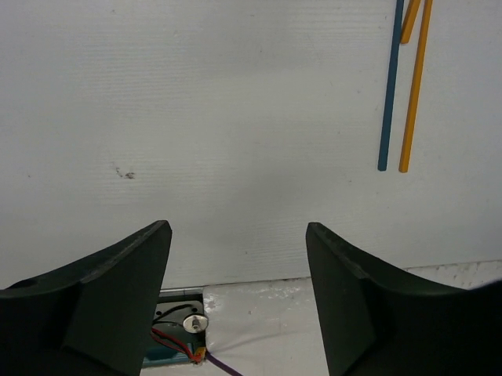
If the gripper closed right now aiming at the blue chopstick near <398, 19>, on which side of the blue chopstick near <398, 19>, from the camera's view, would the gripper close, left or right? left
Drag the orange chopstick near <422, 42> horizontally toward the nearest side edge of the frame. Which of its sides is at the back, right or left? left
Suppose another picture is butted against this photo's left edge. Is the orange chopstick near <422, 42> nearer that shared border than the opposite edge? no
